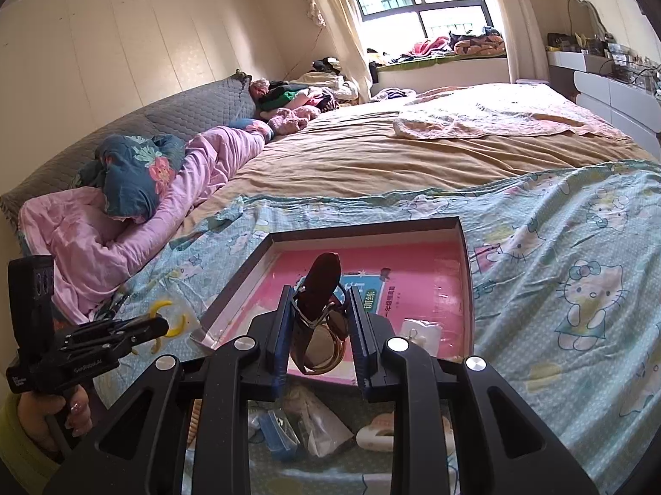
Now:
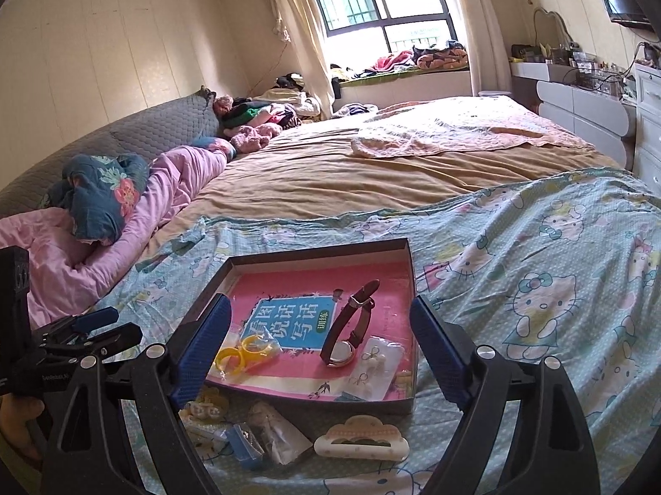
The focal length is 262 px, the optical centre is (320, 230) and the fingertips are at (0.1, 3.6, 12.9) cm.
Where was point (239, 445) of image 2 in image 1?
[272, 433]
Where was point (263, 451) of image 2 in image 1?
[299, 441]
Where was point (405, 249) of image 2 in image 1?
[455, 228]
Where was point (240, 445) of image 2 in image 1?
[273, 433]
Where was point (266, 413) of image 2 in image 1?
[304, 398]
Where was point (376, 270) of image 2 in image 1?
[424, 249]
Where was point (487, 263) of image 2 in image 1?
[538, 247]
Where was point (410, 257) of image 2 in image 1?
[462, 237]
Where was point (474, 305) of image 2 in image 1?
[527, 289]
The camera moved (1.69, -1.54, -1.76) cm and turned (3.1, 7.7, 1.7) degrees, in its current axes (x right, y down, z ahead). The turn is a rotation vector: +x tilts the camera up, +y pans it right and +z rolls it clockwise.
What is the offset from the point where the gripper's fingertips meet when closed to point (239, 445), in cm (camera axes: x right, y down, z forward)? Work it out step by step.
Match in image 1: (272, 433)
Lens distortion: too large to triangulate
Depth by eye ~ 16.4 cm
Right of the camera ~ -7.1 cm
Down from the camera ~ 19.0 cm
From the fingertips = (right, down, depth) - fingertips = (-7.1, 19.0, 16.4) - (0.1, 3.6, 12.9) = (-7.2, 15.4, 3.5) cm
Is that point where the fingertips would close? no
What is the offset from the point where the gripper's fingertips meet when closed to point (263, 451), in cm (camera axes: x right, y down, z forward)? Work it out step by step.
Match in image 1: (299, 441)
Lens distortion: too large to triangulate
Depth by eye ~ 16.0 cm
Right of the camera ~ -4.8 cm
Down from the camera ~ 19.0 cm
From the fingertips = (right, down, depth) - fingertips = (-4.8, 19.0, 16.0) - (0.1, 3.6, 12.9) = (-4.9, 15.4, 3.1) cm
Is that point where the fingertips would close? no
